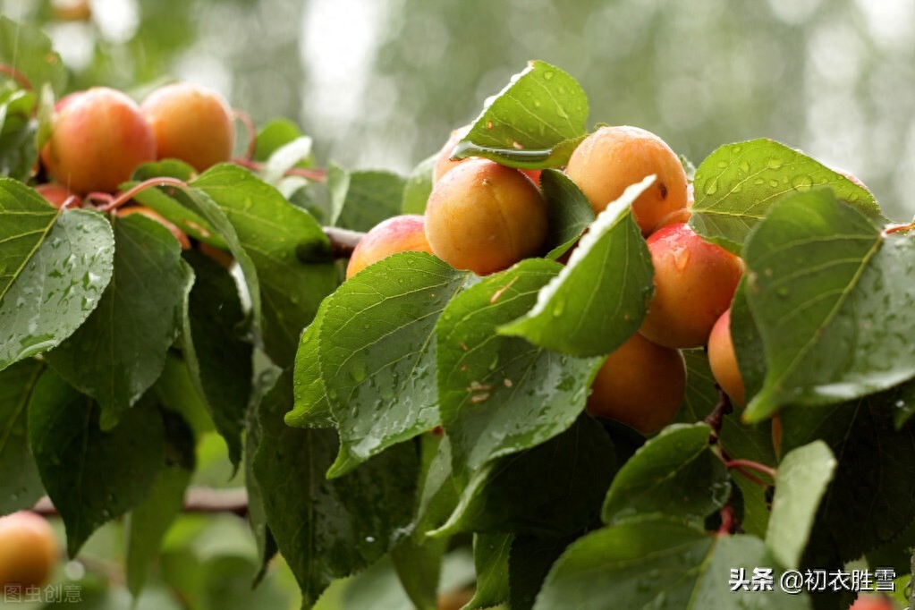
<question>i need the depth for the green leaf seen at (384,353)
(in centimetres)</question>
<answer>47.8</answer>
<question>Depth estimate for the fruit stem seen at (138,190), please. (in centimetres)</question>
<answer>60.4</answer>
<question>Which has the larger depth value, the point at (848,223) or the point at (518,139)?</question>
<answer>point at (518,139)</answer>
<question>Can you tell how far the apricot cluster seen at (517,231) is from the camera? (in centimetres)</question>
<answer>48.8</answer>
